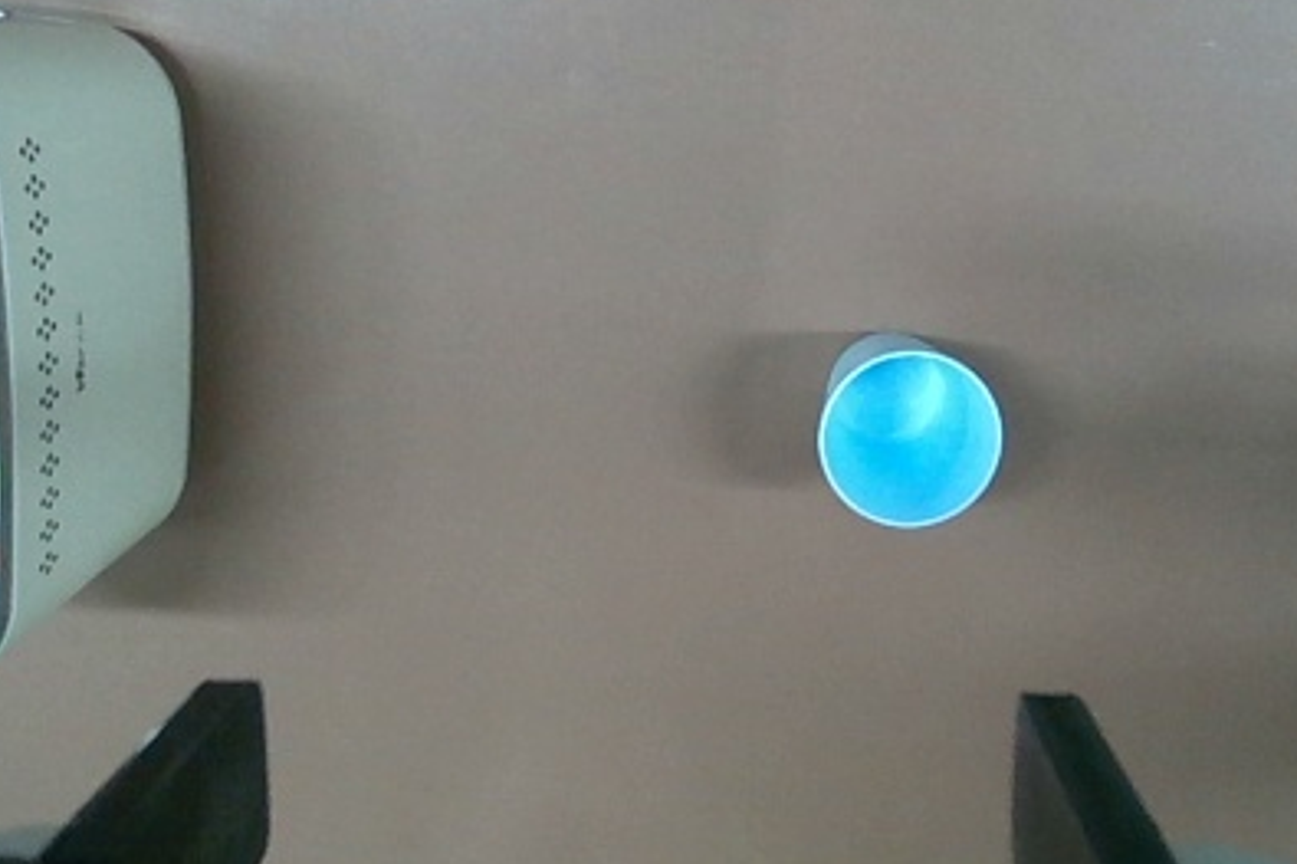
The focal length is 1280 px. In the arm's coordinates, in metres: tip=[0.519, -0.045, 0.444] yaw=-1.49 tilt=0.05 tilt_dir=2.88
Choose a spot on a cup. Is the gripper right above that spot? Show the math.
Cup: pixel (914, 428)
Going straight down, the gripper lands at: (719, 280)
Gap right in the picture ≈ 0.092 m
Gap up in the picture ≈ -0.070 m
Picture right, in the arm's axes = (cos(yaw), sin(yaw)) = (cos(-1.49), sin(-1.49)) = (0.081, -0.997)
Picture up, in the arm's axes = (-sin(yaw), cos(yaw)) = (0.997, 0.081)
Move = gap right * picture right + gap up * picture up = 0.092 * (0.081, -0.997) + (-0.070) * (0.997, 0.081) = (-0.062, -0.097) m
Goal = tip + move = (0.519, -0.045) + (-0.062, -0.097) = (0.457, -0.142) m
Distance to move = sqrt((-0.062)^2 + (-0.097)^2) = 0.115 m
Lined up (within 0.02 m)? 0.115 >= 0.02, so no
